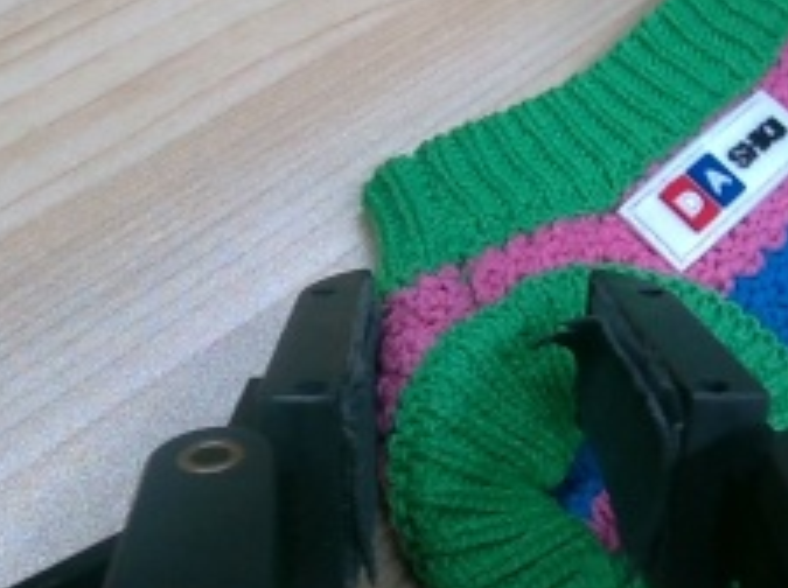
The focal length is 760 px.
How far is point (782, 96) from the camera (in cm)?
13.2
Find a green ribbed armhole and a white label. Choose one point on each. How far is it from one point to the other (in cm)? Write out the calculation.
Green ribbed armhole: pixel (534, 166), depth: about 11.7 cm
White label: pixel (709, 187), depth: about 12.3 cm
Difference in the image plane: about 2.9 cm
Depth difference = 12.3 - 11.7 = 0.6 cm
Total distance = sqrt(difference in the image plane^2 + depth difference^2) = sqrt(2.9^2 + 0.6^2) = 3.0 cm
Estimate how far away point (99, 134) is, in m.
0.123
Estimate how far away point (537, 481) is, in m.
0.093
